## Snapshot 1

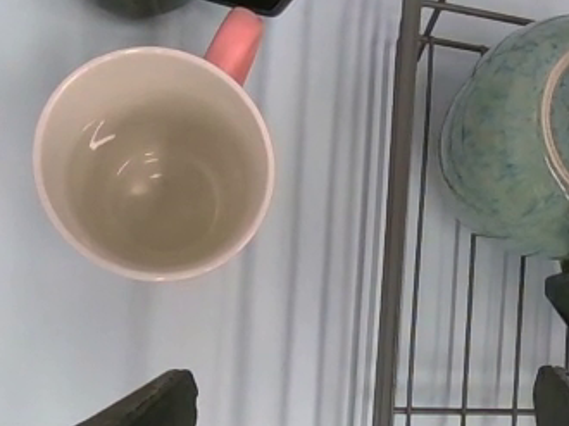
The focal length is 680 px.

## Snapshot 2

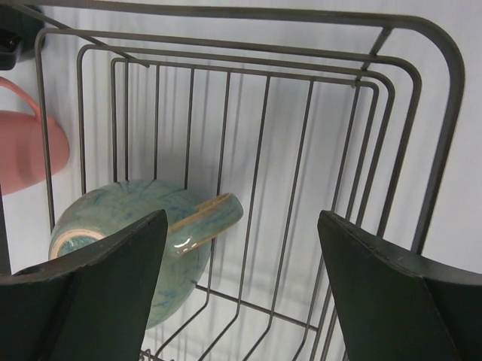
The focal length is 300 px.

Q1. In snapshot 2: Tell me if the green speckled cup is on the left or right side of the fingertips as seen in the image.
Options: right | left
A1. left

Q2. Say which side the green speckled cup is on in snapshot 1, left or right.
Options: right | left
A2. right

